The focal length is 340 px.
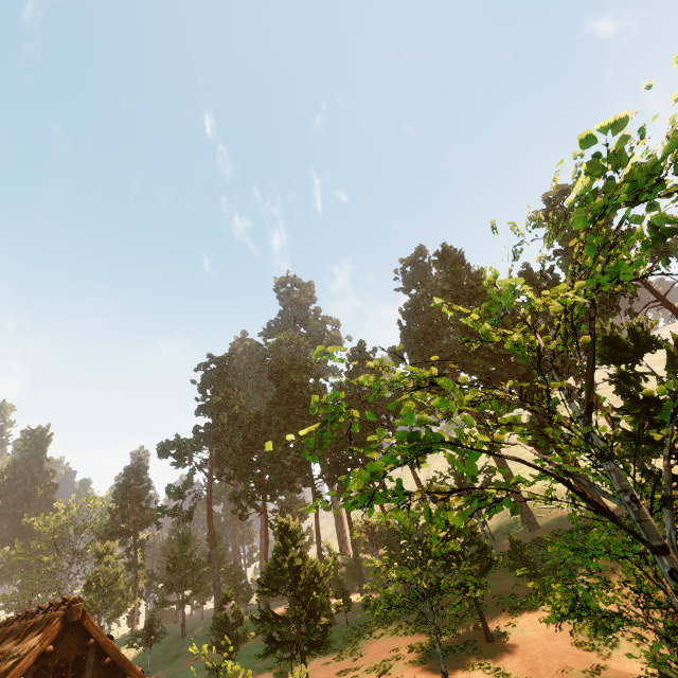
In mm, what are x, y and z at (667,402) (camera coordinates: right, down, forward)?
(7027, 1347, 7242)

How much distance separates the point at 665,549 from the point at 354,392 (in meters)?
41.3

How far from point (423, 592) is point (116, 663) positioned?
13.5 metres

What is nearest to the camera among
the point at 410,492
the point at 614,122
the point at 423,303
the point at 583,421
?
the point at 614,122

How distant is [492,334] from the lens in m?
6.50

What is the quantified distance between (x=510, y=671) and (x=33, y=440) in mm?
95746

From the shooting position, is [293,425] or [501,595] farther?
[293,425]

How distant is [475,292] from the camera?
125 ft

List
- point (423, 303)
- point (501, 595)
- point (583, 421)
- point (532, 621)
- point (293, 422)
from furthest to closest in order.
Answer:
point (423, 303), point (293, 422), point (501, 595), point (532, 621), point (583, 421)

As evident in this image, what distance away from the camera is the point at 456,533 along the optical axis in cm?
2203

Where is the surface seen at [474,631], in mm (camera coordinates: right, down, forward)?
(8629, 18712, 21656)

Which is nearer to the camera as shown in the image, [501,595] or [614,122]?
[614,122]

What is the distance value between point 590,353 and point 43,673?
32.7 meters

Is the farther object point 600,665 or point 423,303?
point 423,303

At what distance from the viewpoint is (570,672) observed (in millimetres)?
15086

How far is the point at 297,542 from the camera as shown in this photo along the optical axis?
65.1ft

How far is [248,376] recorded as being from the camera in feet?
214

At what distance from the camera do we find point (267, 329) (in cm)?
7662

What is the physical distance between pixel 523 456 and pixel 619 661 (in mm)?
45040

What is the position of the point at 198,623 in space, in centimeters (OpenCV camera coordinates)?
(-1980, 4012, 4781)

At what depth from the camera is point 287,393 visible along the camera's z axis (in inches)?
1651

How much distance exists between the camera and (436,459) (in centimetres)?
7938

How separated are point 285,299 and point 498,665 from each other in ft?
232
